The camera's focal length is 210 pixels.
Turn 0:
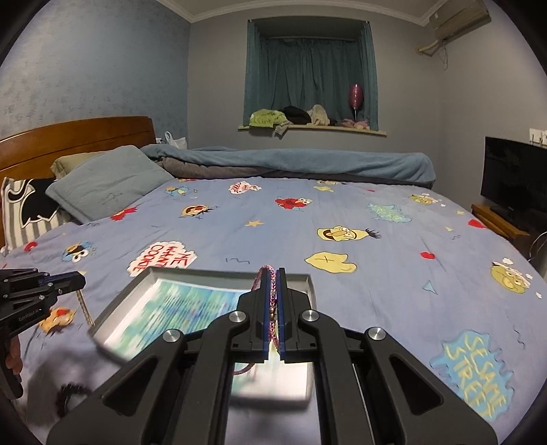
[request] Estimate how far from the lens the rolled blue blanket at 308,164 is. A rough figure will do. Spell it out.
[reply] One hundred eight centimetres
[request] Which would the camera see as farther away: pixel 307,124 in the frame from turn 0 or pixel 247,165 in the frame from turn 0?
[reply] Pixel 307,124 in the frame from turn 0
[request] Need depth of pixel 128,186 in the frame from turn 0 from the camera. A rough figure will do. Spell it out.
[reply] Eighty-four centimetres
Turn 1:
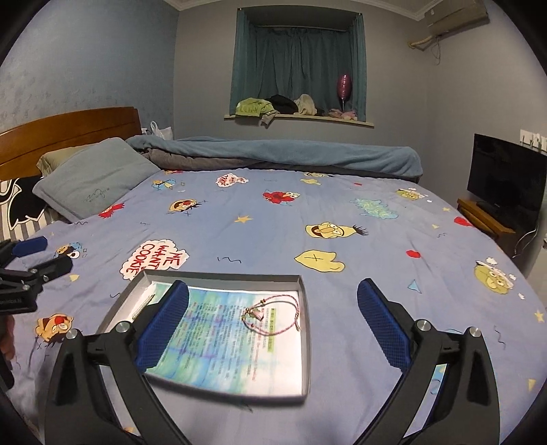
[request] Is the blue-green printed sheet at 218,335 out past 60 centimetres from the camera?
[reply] No
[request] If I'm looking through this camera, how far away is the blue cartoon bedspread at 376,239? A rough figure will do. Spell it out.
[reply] Forty-seven centimetres
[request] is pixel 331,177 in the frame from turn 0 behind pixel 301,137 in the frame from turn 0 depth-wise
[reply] No
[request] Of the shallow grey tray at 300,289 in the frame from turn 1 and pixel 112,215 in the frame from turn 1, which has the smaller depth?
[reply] The shallow grey tray at 300,289 in the frame from turn 1
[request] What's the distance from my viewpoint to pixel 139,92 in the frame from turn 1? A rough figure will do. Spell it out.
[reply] One hundred thirty-nine centimetres
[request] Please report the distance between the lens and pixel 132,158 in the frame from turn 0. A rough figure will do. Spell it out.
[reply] One hundred one centimetres
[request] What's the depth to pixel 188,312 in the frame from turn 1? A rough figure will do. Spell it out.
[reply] Twenty-nine centimetres
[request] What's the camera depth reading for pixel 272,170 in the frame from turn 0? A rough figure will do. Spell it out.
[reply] One hundred twelve centimetres
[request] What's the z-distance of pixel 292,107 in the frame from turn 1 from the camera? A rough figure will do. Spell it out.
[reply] Two hundred six centimetres
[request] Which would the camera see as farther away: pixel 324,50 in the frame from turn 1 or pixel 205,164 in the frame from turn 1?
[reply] Pixel 324,50 in the frame from turn 1
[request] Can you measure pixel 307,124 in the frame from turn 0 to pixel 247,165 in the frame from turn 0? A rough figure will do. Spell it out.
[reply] One hundred thirty-five centimetres
